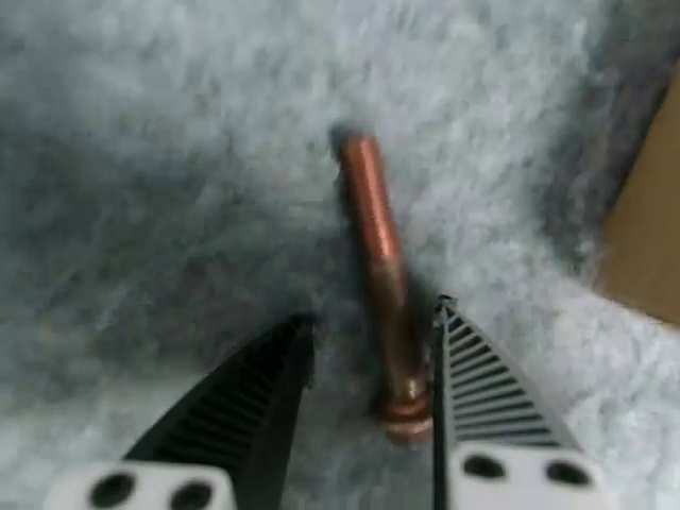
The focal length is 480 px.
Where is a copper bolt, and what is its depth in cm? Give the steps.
Pixel: (405, 411)
Edges: (366, 137), (409, 442)
Size in the image = sqrt((409 - 366)^2 + (442 - 137)^2) = 308 px
Physical size: about 7.4 cm
Depth = focal length * physical size / size in the image = 480 * 7.4 / 308 = 11.5 cm
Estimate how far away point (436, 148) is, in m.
0.12
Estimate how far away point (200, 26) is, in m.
0.11
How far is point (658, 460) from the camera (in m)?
0.15
